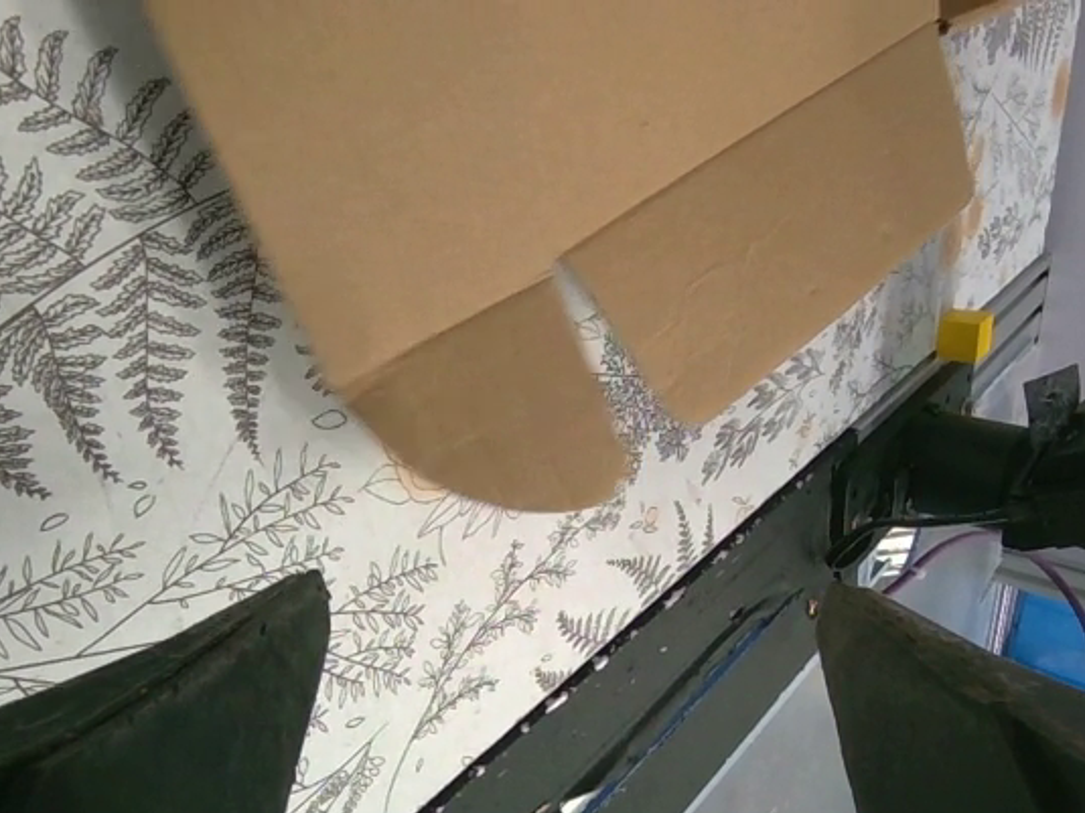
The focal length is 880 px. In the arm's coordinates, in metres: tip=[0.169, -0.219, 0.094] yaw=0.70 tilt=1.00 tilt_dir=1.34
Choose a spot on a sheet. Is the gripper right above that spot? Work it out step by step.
Sheet: at (47, 451)
Spot straight below the gripper: (284, 497)
Gap right in the picture ≈ -0.047 m
Gap up in the picture ≈ 0.022 m
Picture right, in the arm's axes = (cos(yaw), sin(yaw)) = (cos(0.70), sin(0.70)) = (0.765, 0.644)
Picture up, in the arm's axes = (-sin(yaw), cos(yaw)) = (-0.644, 0.765)
Move = gap right × picture right + gap up × picture up = -0.047 × (0.765, 0.644) + 0.022 × (-0.644, 0.765) = (-0.050, -0.013) m
Goal = tip + move = (0.169, -0.219) + (-0.050, -0.013) = (0.119, -0.232) m
Length of the move = √((-0.050)² + (-0.013)²) = 0.052 m
Lined up (within 0.02 m)? 0.052 ≥ 0.02, so no
